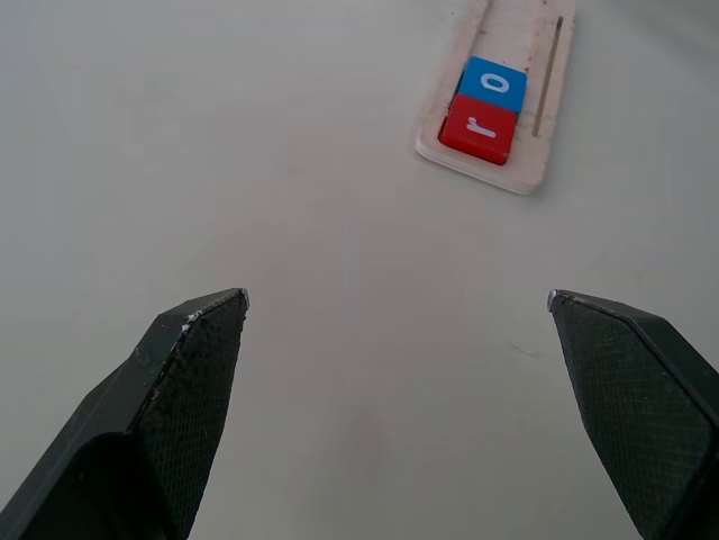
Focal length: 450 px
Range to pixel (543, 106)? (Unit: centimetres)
22.2

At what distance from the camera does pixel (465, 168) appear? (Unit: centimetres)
19.7

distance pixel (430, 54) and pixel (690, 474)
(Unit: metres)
0.219

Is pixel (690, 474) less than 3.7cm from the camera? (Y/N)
N

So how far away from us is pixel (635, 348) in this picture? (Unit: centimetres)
7.0

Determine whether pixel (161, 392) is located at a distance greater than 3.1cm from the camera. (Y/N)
Y

